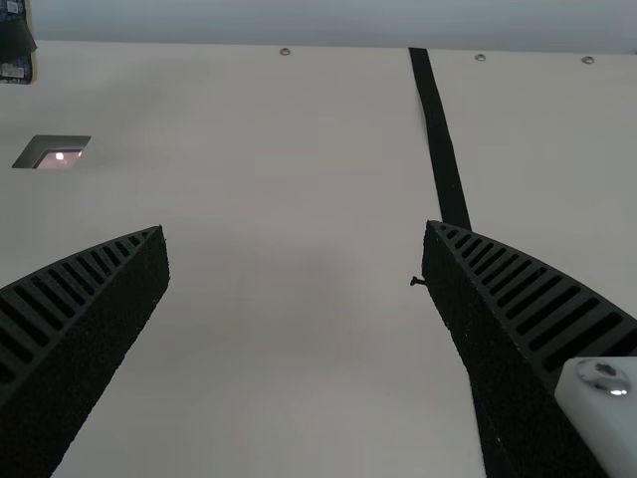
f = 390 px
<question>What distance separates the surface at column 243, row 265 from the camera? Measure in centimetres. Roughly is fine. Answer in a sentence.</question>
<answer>The surface at column 243, row 265 sits 31 centimetres from the camera.</answer>
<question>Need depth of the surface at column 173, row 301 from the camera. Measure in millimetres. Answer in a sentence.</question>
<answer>Looking through the camera, the surface at column 173, row 301 is about 296 millimetres away.</answer>
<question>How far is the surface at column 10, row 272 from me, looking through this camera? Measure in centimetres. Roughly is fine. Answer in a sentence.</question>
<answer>In camera coordinates, the surface at column 10, row 272 has a depth of 31 centimetres.</answer>
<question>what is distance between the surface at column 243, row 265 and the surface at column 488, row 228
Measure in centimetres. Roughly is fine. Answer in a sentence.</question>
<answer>Going straight from the surface at column 243, row 265 to the surface at column 488, row 228 covers 21 centimetres.</answer>
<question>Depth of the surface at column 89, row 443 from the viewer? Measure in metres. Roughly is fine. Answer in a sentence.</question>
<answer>The distance between the lens and the surface at column 89, row 443 is 0.24 metres.</answer>
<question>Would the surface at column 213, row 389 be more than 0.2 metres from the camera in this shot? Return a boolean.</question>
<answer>true</answer>
